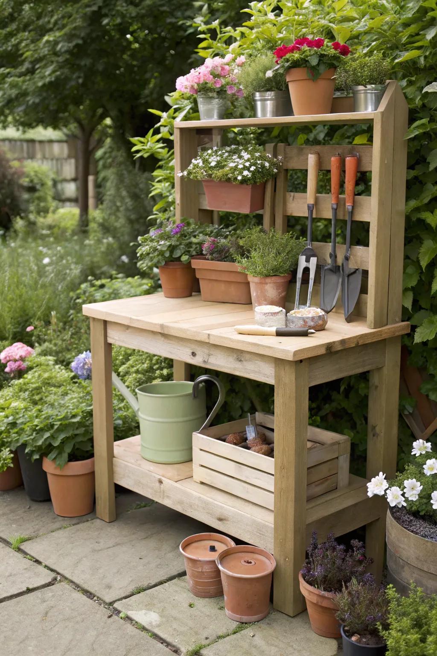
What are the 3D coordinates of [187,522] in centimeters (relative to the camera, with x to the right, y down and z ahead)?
(-14, 90, 341)

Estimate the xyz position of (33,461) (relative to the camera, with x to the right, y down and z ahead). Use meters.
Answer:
(-0.87, 0.62, 3.46)

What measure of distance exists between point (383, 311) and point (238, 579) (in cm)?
108

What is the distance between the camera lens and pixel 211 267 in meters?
3.14

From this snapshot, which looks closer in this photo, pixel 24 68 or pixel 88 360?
pixel 88 360

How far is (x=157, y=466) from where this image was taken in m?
3.25

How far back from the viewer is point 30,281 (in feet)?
18.5

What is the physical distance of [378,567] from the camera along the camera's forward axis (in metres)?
2.97

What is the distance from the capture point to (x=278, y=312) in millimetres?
2691

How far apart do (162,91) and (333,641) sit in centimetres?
597

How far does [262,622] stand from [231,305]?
1272 mm

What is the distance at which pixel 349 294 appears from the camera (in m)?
2.79

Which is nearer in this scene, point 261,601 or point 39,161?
point 261,601

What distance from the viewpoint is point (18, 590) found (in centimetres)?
282

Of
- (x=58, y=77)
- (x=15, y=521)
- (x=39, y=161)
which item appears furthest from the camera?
(x=39, y=161)

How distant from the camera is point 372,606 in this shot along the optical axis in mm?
2311

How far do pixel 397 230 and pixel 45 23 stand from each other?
578 centimetres

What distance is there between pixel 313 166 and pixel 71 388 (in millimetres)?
1786

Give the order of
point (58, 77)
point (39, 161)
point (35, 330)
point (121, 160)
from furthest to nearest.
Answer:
point (39, 161)
point (121, 160)
point (58, 77)
point (35, 330)

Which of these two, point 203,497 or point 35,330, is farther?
point 35,330

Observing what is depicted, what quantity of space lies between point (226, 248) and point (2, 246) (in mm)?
4494

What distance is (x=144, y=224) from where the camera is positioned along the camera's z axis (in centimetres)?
799

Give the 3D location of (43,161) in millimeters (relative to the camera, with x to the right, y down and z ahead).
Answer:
(-3663, -3484, 15445)
